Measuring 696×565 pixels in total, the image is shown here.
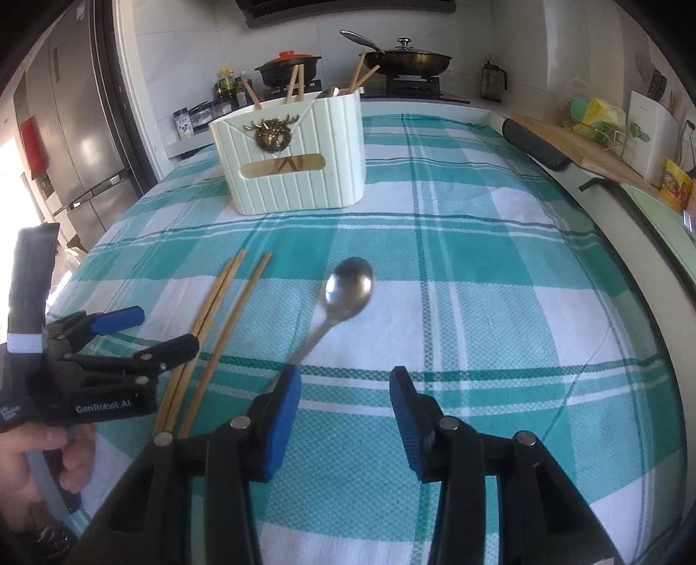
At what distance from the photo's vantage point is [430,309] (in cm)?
18.2

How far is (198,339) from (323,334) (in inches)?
3.86

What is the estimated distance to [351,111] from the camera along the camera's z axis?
0.695 ft

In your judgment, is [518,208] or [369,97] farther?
[369,97]

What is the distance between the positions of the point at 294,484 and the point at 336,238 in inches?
8.05

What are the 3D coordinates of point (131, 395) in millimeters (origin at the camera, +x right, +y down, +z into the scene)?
(-105, 47, 95)

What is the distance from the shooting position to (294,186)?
0.268 meters

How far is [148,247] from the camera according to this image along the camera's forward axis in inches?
11.72

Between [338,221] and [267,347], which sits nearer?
[267,347]

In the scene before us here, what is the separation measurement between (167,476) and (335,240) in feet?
0.739

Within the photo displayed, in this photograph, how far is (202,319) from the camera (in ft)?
0.632

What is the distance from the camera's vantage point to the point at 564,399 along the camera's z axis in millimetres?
120

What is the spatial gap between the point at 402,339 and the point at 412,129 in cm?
55.3

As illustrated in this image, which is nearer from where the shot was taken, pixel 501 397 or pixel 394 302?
pixel 501 397

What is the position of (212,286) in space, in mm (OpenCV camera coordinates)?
(-120, -13, 222)

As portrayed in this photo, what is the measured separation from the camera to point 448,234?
236 millimetres

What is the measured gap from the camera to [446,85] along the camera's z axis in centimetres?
84.4

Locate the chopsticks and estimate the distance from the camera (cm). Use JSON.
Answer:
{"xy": [209, 312], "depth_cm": 19.8}
